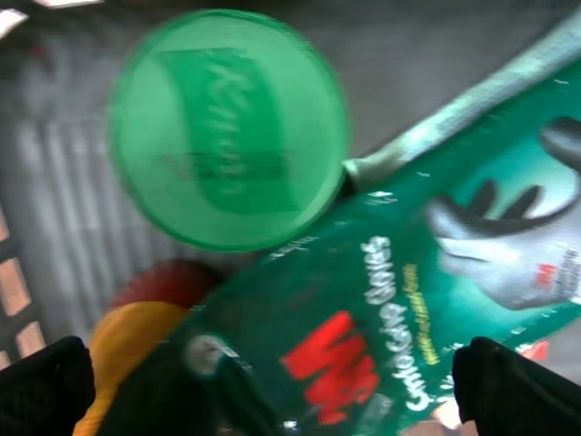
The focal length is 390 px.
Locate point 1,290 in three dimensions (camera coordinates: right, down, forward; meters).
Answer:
(-0.129, 0.032, 0.171)

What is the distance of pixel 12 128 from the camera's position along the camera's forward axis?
17.5cm

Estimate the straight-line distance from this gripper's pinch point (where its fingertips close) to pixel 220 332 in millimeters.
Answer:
36

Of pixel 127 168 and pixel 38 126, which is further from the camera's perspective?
pixel 38 126

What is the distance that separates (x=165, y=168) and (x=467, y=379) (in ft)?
0.31

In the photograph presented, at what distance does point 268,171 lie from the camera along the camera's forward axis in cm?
10.9

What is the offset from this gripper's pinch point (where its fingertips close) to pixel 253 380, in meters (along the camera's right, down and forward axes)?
(-0.010, 0.024, 0.044)

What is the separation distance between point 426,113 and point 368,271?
9.4 cm

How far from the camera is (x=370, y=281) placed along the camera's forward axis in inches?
5.55

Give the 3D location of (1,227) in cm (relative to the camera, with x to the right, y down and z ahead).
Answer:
(-13.0, 0.4, 17.2)

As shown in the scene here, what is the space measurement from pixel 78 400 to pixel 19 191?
0.440 feet

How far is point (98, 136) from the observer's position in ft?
0.60

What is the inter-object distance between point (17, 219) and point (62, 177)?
0.03 metres

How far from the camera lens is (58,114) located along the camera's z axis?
0.18 metres

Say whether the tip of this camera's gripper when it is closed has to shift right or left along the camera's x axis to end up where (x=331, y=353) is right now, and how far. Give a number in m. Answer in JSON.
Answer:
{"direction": "right", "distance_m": 0.019}

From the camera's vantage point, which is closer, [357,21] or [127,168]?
[127,168]

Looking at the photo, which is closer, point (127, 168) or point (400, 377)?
point (127, 168)

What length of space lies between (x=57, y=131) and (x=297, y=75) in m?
0.14

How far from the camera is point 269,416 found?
0.486 ft

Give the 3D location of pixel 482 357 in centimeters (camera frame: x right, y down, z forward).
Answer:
(4.4, 3.2, 9.0)

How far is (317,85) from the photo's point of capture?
103 mm

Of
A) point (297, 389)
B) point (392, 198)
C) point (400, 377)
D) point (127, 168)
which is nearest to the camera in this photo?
point (127, 168)

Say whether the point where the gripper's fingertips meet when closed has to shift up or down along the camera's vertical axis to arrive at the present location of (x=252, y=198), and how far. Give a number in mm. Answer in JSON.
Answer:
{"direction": "up", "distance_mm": 40}

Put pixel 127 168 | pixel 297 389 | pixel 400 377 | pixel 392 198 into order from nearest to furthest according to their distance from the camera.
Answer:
pixel 127 168, pixel 392 198, pixel 297 389, pixel 400 377

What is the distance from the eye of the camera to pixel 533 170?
147mm

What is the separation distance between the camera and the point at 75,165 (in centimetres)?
18.7

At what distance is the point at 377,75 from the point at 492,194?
0.08 metres
